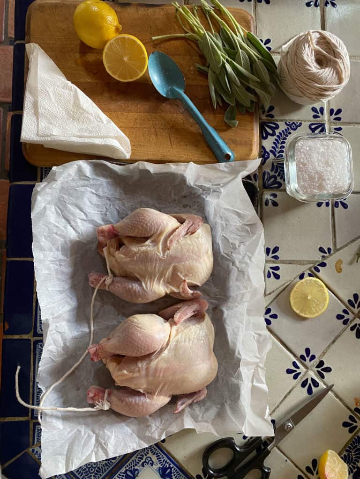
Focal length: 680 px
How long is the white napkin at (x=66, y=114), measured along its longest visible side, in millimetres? roughly 198mm
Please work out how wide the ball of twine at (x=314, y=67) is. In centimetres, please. roughly 9.7cm
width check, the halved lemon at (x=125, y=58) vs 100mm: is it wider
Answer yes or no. no
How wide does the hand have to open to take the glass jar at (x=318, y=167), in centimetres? roughly 10.6cm
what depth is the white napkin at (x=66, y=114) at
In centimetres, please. roughly 90.9cm
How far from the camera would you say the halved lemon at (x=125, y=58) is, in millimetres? roughly 913mm
